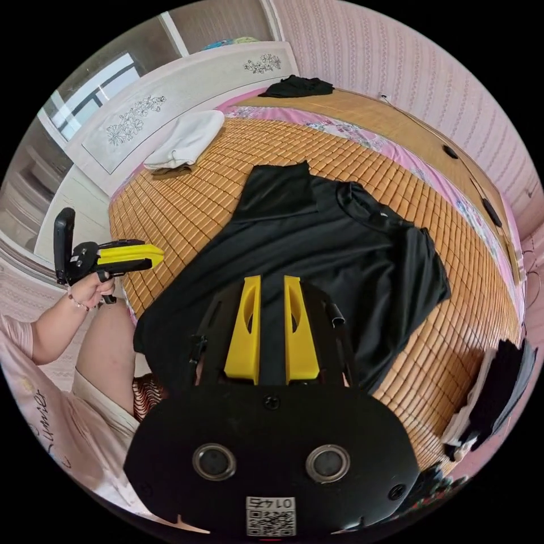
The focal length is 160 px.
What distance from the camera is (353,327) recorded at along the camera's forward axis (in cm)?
21.2

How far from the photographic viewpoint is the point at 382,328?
201 millimetres

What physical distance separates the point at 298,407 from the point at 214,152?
0.616m

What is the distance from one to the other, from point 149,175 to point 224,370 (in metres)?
0.802

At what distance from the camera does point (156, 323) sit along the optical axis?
0.838ft

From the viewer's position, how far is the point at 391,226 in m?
0.242

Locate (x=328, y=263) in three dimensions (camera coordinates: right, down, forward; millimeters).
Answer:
(90, -22, 248)

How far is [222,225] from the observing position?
307mm

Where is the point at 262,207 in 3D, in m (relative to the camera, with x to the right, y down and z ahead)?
(-0.021, -0.137, 0.294)

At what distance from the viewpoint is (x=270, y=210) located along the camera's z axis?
289mm

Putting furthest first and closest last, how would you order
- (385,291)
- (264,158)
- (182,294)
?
(264,158) > (182,294) > (385,291)

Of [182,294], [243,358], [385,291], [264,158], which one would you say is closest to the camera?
[243,358]

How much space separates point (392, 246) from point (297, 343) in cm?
27.6

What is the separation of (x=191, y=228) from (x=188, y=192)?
0.446 ft

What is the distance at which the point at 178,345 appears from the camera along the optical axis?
23.8cm

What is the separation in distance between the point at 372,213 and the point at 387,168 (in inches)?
7.83

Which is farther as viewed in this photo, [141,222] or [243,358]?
[141,222]

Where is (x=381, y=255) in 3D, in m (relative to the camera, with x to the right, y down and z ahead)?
(0.186, -0.037, 0.234)

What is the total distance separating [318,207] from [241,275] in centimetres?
19.3

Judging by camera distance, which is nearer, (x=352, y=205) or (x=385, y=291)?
(x=385, y=291)

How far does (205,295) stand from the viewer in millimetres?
255

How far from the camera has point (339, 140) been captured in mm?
351

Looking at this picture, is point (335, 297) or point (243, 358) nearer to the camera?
point (243, 358)
